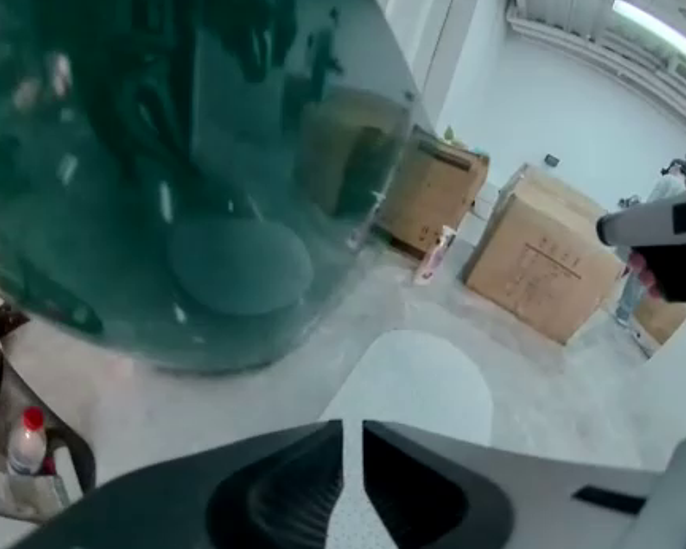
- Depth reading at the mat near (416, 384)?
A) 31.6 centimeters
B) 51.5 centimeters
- B
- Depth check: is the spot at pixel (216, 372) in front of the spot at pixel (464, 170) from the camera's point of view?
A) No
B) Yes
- B
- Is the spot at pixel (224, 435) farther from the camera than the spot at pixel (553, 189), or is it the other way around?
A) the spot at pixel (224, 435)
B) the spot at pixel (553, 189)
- B
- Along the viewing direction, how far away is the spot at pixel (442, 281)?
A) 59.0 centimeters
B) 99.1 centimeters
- B
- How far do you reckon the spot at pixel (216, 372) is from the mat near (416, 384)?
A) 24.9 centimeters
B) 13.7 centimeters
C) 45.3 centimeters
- C
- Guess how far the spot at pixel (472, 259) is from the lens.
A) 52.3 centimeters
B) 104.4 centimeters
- B
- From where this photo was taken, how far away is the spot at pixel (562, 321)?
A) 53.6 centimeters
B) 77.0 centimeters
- B
